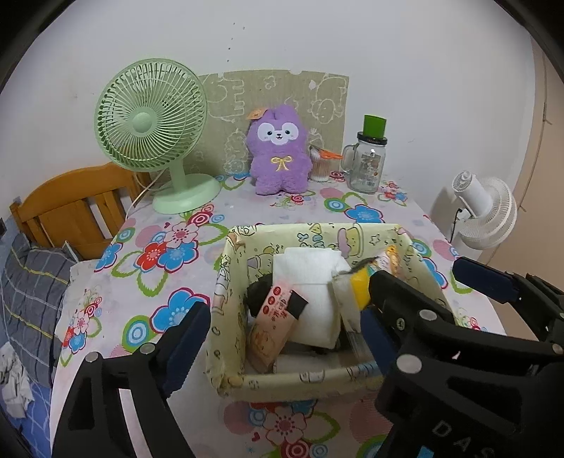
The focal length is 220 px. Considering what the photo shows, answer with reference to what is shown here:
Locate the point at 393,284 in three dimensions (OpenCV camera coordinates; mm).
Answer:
(51, 18, 91)

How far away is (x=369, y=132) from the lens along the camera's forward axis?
405 millimetres

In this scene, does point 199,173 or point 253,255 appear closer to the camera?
point 253,255

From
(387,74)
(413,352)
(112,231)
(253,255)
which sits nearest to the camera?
(413,352)

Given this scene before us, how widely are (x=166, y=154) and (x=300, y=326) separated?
13.82 inches

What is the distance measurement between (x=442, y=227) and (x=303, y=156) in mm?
762

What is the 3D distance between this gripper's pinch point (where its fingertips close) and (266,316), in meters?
0.075

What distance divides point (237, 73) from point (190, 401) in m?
0.620

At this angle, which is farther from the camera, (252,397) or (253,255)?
(253,255)

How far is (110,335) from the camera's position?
0.677ft

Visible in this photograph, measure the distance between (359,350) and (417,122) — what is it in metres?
0.672

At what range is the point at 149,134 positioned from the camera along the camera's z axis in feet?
0.885

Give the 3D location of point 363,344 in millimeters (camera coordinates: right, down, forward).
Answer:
(67, 83, 161)

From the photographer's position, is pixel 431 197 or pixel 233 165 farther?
pixel 431 197

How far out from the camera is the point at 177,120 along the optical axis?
278 millimetres

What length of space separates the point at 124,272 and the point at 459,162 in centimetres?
105.3

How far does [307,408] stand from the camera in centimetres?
16.8

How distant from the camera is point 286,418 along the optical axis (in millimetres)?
161

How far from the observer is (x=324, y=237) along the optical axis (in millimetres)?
230

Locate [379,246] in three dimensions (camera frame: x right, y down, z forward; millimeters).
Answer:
(113, 0, 241)

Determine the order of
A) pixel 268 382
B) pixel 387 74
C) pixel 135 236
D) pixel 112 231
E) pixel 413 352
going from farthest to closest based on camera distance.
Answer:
1. pixel 112 231
2. pixel 387 74
3. pixel 135 236
4. pixel 268 382
5. pixel 413 352

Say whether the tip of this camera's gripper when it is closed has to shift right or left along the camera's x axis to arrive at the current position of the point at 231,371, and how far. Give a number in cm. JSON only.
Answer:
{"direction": "left", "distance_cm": 3.5}

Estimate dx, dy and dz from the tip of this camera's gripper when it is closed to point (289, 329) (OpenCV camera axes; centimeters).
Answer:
(0.5, 3.7, 4.8)

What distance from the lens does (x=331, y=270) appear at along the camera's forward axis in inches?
7.18

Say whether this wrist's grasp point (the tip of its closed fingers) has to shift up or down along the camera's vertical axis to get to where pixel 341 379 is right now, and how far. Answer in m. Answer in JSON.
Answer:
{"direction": "down", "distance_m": 0.046}

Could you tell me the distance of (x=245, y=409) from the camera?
0.548 feet

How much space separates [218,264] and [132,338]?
16.9cm
